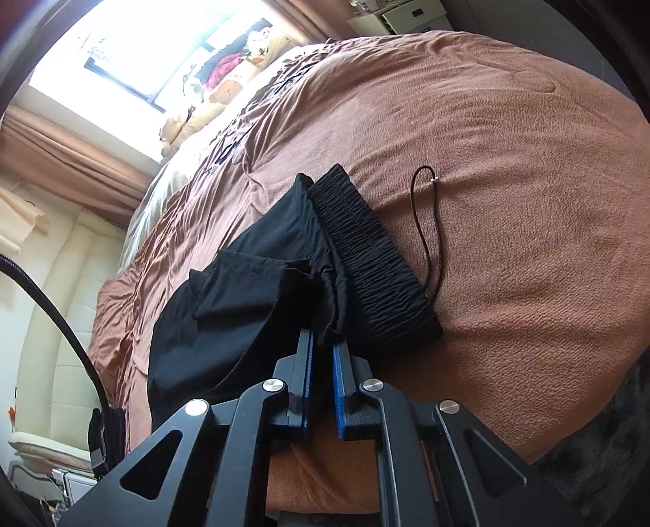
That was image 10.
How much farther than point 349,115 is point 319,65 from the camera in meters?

It's 0.086 metres farther away.

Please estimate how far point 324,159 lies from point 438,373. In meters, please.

Estimated: 0.253 metres.

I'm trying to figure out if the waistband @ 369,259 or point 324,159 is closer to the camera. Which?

That's the waistband @ 369,259.

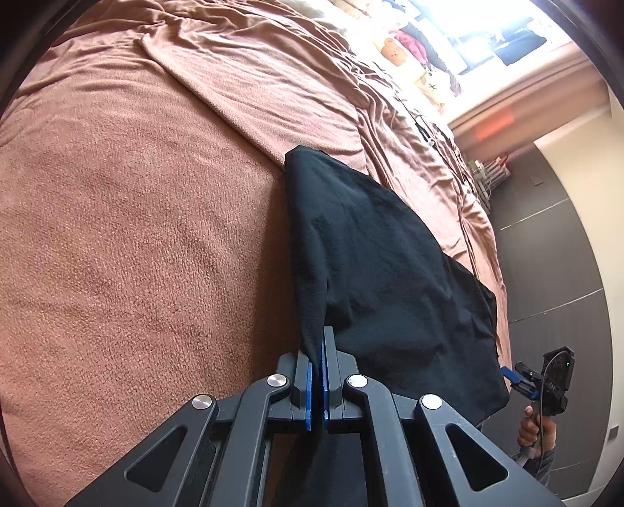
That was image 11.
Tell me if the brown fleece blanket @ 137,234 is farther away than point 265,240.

No.

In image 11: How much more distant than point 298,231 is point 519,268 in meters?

1.074 metres, approximately.

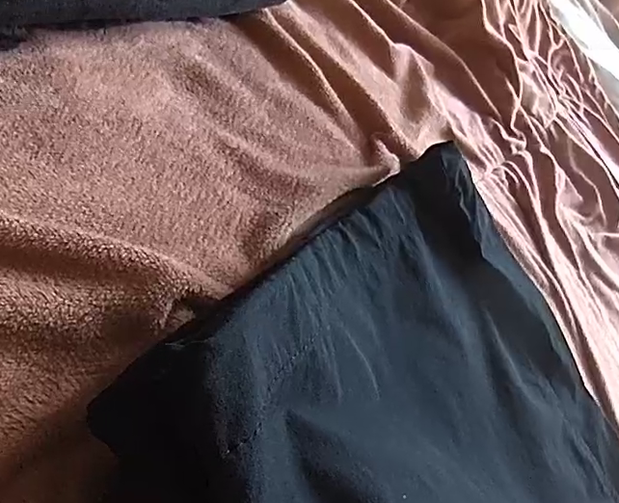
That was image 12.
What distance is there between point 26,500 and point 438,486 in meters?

They're about 0.119 metres apart.

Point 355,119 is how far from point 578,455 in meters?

I get 0.186 metres.

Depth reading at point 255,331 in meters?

It's about 0.140 metres away.

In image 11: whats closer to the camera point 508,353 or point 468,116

Point 508,353 is closer.

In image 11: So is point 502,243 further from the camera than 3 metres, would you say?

No.

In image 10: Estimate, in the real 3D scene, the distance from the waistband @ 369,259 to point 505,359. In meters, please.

approx 0.100 metres

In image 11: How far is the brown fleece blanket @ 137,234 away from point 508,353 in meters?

0.975 metres or so.

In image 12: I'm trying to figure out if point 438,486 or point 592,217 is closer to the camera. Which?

Point 438,486 sits closer.

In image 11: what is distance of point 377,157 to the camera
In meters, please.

The depth is 0.323 metres.

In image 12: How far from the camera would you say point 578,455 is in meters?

Maybe 0.238 metres.

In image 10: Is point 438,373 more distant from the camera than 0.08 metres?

Yes.

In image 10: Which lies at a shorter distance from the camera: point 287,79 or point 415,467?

Point 415,467 is nearer.

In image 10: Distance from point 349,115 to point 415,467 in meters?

Somewhere around 0.354 metres.

